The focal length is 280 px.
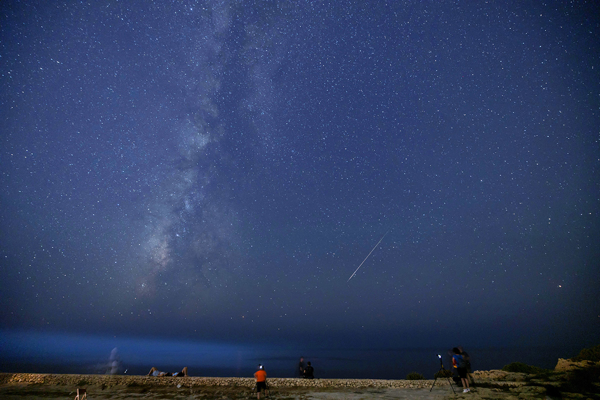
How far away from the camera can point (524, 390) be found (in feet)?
39.7

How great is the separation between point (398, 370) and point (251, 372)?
37465 mm

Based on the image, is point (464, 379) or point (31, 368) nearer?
point (464, 379)

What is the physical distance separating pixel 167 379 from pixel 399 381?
13.0 meters

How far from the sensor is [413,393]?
13484 millimetres

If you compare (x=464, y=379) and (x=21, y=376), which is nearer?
(x=464, y=379)

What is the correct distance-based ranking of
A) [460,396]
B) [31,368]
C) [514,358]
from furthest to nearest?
[514,358] > [31,368] > [460,396]

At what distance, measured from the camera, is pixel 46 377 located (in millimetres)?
16312

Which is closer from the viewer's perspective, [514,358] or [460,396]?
[460,396]

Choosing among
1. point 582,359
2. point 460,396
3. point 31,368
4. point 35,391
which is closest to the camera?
point 460,396

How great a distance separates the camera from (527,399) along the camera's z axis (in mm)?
10750

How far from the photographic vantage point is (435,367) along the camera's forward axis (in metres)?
76.1

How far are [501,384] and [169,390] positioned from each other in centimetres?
1684

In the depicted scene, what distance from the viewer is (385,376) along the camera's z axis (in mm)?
50906

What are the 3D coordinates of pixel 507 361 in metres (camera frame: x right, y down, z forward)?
(50.05, 38.94, 68.44)

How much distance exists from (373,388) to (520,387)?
6554mm

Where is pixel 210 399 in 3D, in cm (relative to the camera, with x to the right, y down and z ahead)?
(-426, 954, 1354)

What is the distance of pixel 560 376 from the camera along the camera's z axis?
1462cm

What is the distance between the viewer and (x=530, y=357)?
228ft

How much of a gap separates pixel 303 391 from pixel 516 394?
30.9ft

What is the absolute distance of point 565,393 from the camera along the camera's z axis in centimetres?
1137

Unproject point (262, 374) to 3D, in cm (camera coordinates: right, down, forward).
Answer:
(-174, 816, 1323)

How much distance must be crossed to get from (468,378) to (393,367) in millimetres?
68235
